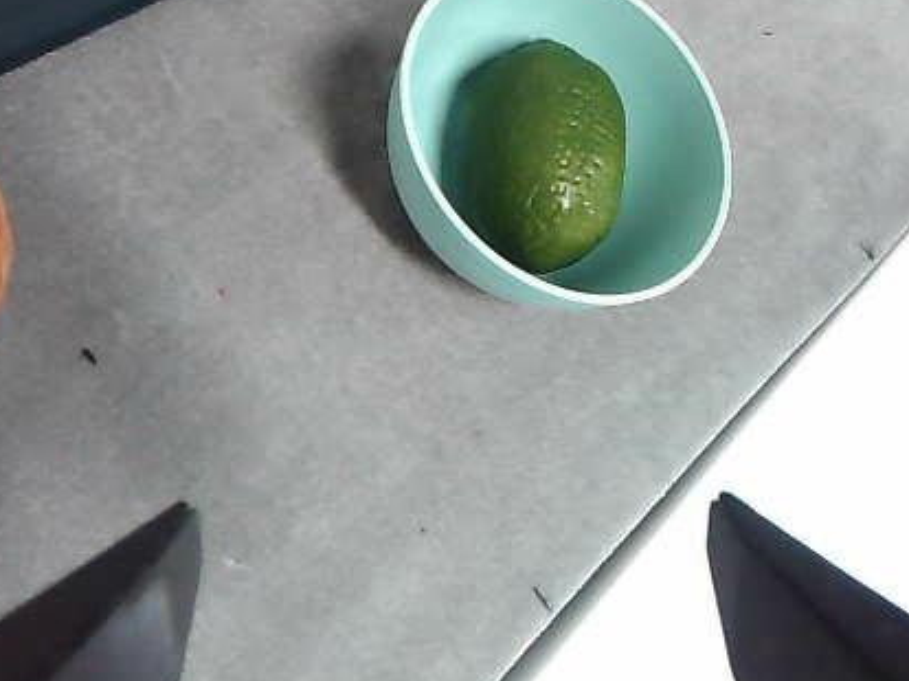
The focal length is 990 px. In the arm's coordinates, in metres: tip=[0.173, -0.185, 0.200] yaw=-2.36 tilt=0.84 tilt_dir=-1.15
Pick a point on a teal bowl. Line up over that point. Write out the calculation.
Teal bowl: pixel (508, 1)
Where the gripper would land: (226, 639)
Offset right in the picture ≈ 0.071 m
Offset up in the picture ≈ 0.205 m
Picture right, in the arm's axes = (cos(yaw), sin(yaw)) = (cos(-2.36), sin(-2.36)) = (-0.710, -0.704)
Picture up, in the arm's axes = (-sin(yaw), cos(yaw)) = (0.704, -0.710)
Move = offset right * picture right + offset up * picture up = 0.071 * (-0.710, -0.704) + 0.205 * (0.704, -0.710) = (0.094, -0.196) m
Target = tip + move = (0.173, -0.185) + (0.094, -0.196) = (0.267, -0.381) m
Length of the move = sqrt(0.094^2 + (-0.196)^2) = 0.217 m
Lined up already (within 0.02 m)? 0.217 >= 0.02, so no
